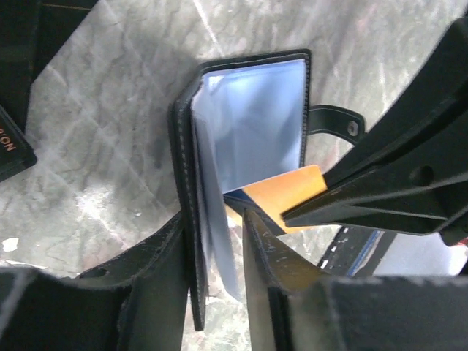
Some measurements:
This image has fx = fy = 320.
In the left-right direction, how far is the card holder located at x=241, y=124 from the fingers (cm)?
Right by 1.2 cm.
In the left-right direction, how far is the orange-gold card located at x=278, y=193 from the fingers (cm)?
Right by 2.9 cm.
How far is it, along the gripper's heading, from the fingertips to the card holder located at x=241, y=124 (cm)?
6.6 cm.
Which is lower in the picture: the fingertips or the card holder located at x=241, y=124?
The fingertips.
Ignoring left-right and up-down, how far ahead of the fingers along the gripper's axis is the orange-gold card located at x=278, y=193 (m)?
0.011 m.
